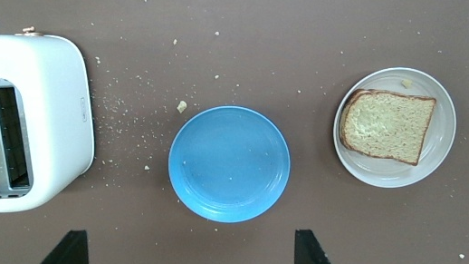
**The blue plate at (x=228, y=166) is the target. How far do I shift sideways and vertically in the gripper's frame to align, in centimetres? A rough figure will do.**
Right by 3 centimetres, down by 8 centimetres.

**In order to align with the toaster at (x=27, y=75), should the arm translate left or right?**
Left.

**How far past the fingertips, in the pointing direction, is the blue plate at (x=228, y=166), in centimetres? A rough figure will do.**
42 centimetres.

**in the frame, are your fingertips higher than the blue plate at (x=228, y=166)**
No.

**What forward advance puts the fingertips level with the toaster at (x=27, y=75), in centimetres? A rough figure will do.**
26 centimetres.

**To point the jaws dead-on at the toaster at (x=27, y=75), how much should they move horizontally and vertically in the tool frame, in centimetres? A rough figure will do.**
Left by 21 centimetres, up by 7 centimetres.

